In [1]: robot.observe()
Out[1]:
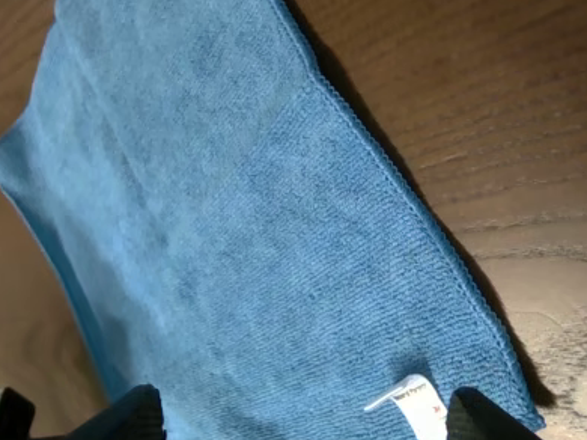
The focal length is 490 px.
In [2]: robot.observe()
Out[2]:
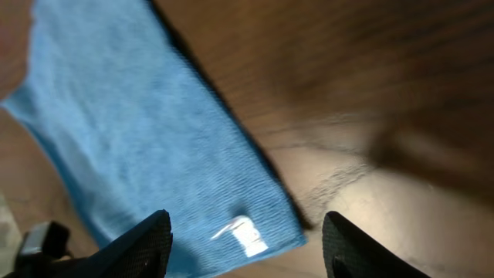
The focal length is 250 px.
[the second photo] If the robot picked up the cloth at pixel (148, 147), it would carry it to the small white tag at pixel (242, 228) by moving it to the right in the frame.
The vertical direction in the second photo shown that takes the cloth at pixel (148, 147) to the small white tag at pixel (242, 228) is down.
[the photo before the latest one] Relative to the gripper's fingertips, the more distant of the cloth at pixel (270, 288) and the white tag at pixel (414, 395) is the cloth.
